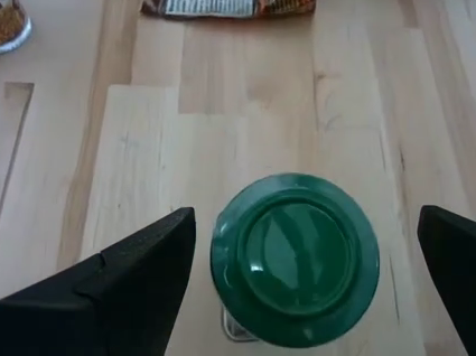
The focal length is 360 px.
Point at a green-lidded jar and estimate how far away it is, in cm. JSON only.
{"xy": [296, 249], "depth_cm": 9.0}
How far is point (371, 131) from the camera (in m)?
0.235
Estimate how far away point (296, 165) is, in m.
0.219
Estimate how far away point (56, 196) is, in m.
0.195
